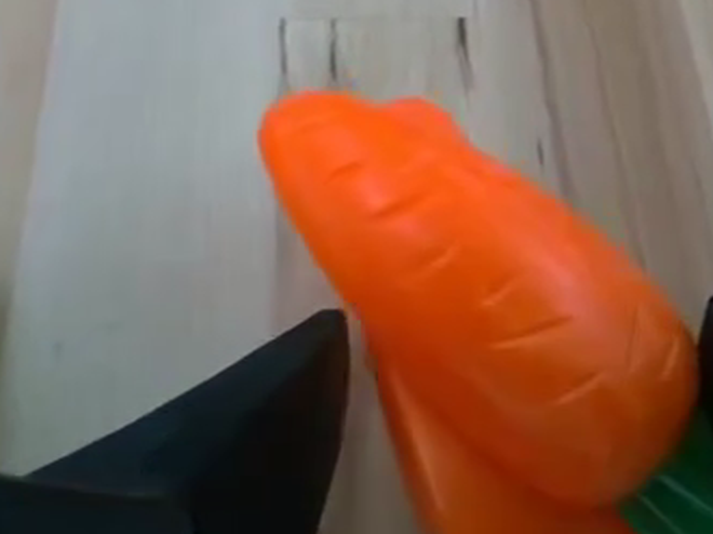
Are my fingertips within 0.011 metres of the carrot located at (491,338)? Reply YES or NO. NO
